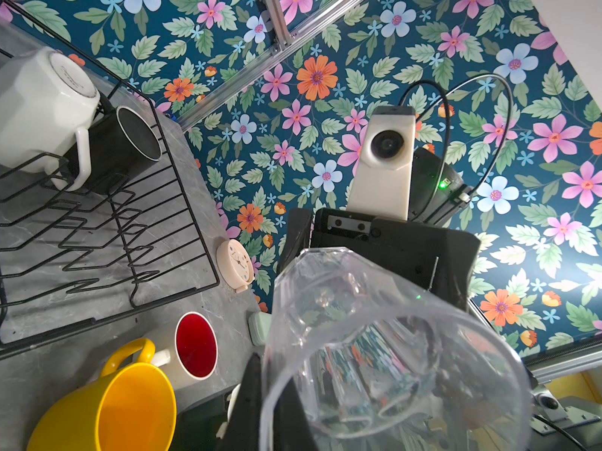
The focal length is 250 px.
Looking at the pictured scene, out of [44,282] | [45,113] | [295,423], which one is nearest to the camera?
[295,423]

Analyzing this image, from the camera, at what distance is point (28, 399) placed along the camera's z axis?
20.0 centimetres

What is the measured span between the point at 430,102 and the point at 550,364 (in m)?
0.670

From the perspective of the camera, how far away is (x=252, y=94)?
79.4 cm

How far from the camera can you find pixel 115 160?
0.307m

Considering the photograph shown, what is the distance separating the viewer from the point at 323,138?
769 millimetres

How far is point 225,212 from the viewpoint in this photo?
2.692 feet

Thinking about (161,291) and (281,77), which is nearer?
(161,291)

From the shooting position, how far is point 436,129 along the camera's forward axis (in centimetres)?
72.5

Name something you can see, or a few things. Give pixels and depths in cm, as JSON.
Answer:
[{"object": "white mug", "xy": [29, 109], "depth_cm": 21.1}, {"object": "black mug", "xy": [118, 156], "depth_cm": 30.6}]

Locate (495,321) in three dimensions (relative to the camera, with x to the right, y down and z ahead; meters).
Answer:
(0.497, 0.234, 0.720)

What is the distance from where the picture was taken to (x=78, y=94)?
0.230m

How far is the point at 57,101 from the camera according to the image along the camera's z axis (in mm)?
218

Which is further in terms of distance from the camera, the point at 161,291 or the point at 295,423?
the point at 161,291

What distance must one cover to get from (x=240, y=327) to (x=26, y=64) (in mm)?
550

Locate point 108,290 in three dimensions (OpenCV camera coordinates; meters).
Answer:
(-0.268, 0.085, 0.319)

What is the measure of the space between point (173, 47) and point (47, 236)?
0.512 metres

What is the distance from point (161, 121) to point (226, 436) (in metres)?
0.771
